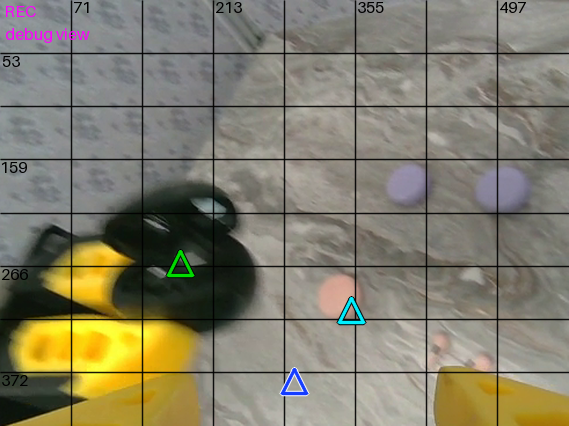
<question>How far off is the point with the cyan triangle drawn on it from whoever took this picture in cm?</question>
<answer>45.6</answer>
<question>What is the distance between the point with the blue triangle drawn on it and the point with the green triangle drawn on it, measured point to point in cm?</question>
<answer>36.4</answer>
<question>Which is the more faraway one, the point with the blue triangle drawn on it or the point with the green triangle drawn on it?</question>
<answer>point with the blue triangle drawn on it</answer>
